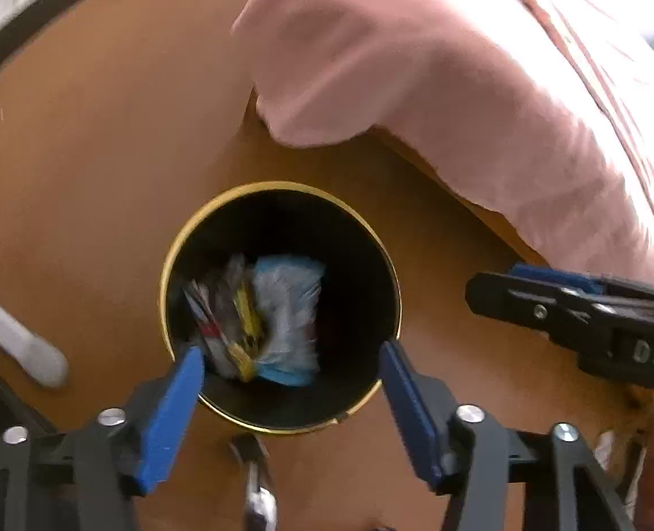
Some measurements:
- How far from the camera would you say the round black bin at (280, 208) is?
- approximately 39.5 cm
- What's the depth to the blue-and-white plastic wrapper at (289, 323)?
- approximately 44.7 cm
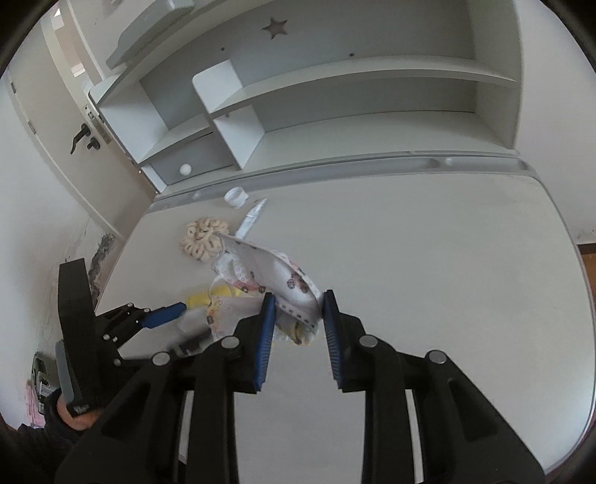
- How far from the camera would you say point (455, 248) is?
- approximately 18.7 cm
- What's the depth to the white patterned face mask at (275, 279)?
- approximately 11.5 cm
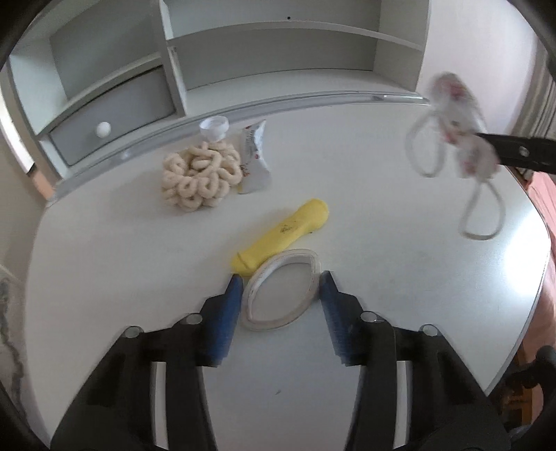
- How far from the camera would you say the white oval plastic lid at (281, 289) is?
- approximately 13.1 cm
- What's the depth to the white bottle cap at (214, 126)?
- approximately 20.8 cm
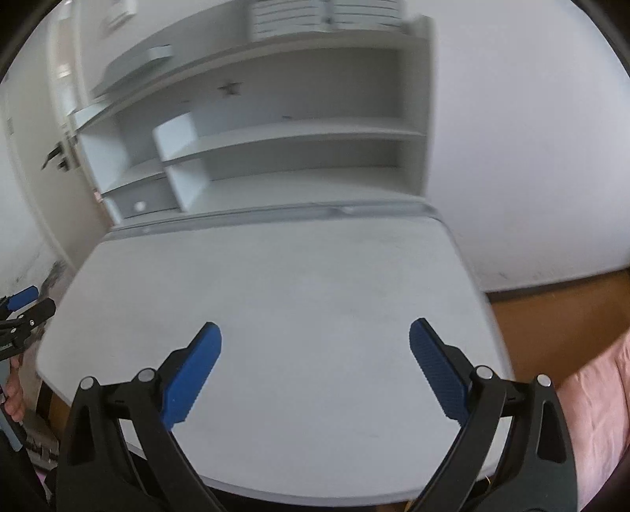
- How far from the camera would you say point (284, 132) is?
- approximately 38.4 cm
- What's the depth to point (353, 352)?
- approximately 22.5 cm
